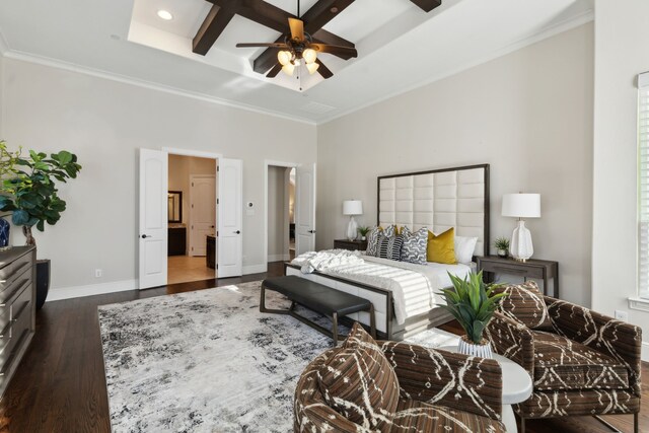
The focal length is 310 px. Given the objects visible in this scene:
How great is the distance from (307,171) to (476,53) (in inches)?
139

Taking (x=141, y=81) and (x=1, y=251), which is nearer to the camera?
(x=1, y=251)

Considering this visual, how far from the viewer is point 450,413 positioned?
4.33ft

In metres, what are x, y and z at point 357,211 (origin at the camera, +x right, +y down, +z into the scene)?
(0.63, -0.10, 5.90)

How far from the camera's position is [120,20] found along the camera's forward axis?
3.48 metres

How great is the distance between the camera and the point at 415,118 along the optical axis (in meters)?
5.12

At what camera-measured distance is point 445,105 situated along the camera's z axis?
4688 millimetres

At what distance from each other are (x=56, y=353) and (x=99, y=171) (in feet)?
9.76

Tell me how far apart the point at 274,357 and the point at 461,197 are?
327 cm

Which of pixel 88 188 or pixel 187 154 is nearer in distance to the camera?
pixel 88 188

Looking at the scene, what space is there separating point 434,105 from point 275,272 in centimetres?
434

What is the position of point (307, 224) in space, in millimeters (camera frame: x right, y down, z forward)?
(-350, 170, 6480)

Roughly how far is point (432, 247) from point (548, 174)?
1.57 meters

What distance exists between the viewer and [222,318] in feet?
12.0

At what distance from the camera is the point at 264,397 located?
7.06 ft

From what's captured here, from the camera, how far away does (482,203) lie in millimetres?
4156

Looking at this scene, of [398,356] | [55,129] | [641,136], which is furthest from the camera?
[55,129]

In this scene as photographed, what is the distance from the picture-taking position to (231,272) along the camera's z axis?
19.6ft

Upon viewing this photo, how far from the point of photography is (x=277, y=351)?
2834 mm

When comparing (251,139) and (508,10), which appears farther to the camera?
(251,139)

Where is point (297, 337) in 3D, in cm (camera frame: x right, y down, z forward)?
(-27, 122, 314)

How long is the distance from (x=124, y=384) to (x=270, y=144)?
5.20m

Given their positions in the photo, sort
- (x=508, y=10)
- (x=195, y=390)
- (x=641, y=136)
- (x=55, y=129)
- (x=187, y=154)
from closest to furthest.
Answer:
(x=195, y=390)
(x=641, y=136)
(x=508, y=10)
(x=55, y=129)
(x=187, y=154)
